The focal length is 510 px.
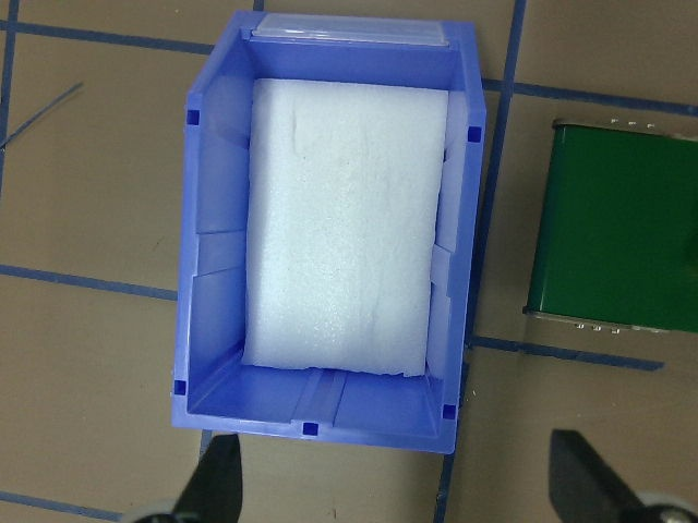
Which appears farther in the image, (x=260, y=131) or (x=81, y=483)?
(x=81, y=483)

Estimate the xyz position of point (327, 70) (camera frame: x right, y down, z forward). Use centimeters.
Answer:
(-2.1, -16.7, 43.6)

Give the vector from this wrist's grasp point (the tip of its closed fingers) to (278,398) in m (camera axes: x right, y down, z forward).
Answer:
(-0.071, 0.050, 0.241)

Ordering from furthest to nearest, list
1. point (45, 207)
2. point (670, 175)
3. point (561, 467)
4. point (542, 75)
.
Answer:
point (45, 207)
point (542, 75)
point (670, 175)
point (561, 467)

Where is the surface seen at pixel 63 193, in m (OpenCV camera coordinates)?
(-0.284, -0.069, 0.498)

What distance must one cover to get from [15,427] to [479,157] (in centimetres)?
52.8

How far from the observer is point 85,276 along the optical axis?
50.3cm

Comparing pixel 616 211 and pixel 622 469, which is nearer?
pixel 616 211

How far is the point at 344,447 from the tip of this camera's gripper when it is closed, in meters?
0.36

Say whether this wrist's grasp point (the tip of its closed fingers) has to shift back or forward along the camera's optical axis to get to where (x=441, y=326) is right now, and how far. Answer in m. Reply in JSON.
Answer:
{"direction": "forward", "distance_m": 0.225}

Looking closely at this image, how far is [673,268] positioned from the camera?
40.2 cm

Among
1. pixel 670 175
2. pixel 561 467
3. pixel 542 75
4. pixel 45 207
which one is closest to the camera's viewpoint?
pixel 561 467

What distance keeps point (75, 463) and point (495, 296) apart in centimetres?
45.7

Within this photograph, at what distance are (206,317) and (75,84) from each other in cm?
28.5

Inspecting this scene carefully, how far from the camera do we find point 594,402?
1.588ft

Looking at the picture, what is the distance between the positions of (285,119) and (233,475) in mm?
363

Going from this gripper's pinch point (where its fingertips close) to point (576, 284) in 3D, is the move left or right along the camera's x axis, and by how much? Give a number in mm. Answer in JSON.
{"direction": "right", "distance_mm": 167}

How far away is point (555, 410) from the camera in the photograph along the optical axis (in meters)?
0.49

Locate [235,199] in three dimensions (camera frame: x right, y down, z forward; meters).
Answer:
(-0.099, -0.054, 0.429)

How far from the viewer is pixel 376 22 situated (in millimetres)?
420

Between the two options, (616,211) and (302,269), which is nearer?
(616,211)

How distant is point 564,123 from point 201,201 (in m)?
0.28

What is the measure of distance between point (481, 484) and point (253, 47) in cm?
45.4

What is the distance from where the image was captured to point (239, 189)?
0.44 m

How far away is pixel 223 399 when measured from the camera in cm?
39.1

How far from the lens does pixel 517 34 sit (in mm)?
462

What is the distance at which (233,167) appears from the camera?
16.60 inches
